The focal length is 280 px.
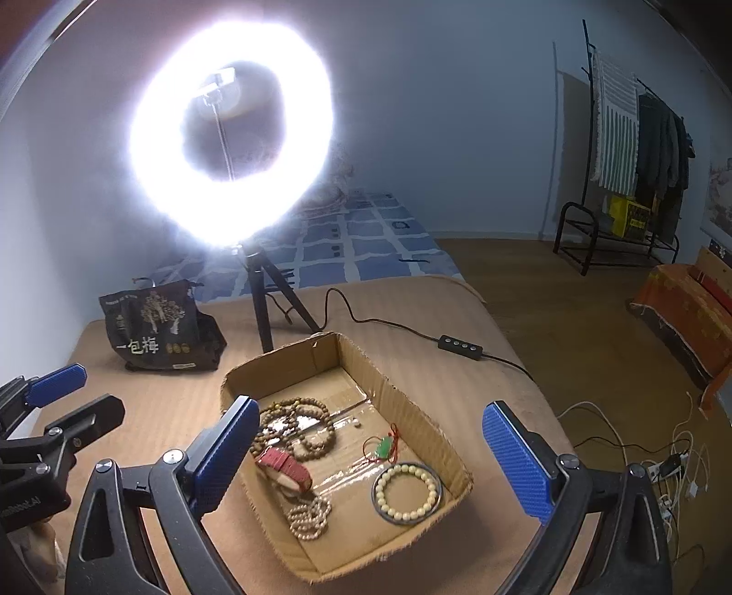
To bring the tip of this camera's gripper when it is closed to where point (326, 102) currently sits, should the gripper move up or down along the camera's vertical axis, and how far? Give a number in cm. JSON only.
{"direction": "up", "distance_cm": 25.4}

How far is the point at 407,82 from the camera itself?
3.708 ft

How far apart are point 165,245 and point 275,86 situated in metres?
0.994

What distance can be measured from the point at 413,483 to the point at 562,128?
2.199 meters

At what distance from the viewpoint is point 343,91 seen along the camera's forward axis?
1147 mm

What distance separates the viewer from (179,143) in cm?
24.7

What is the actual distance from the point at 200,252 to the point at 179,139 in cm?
73.6

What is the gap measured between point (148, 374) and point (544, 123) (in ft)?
7.382

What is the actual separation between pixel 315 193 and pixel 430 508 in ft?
3.525

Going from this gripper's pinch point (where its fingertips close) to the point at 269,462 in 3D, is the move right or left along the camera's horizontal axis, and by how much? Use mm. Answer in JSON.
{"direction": "left", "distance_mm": 90}

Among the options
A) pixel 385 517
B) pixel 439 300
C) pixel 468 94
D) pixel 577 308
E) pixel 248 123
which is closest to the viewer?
pixel 385 517

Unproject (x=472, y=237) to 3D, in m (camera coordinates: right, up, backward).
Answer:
(0.696, 0.539, -1.742)

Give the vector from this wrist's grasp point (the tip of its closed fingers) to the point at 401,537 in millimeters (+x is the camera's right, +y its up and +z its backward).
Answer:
(29, -160, -66)

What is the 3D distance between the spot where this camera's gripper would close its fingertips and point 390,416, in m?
0.195

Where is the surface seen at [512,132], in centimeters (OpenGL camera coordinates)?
(89.9, 116.5, -130.5)

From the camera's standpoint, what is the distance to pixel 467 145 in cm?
136.9

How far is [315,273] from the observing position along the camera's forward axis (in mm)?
673

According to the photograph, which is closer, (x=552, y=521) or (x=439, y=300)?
(x=552, y=521)

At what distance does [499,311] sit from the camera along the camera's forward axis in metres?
1.076

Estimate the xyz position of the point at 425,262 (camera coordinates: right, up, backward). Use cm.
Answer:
(14.5, 14.0, -69.2)

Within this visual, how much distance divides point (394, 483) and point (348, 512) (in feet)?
0.184

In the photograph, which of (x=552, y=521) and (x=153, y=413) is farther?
(x=153, y=413)

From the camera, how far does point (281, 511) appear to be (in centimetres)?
22.3

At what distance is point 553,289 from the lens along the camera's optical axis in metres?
1.200

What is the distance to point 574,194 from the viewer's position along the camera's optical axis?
1.530m

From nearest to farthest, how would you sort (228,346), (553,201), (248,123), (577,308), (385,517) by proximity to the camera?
(385,517)
(248,123)
(228,346)
(577,308)
(553,201)

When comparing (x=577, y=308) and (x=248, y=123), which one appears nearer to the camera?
(x=248, y=123)
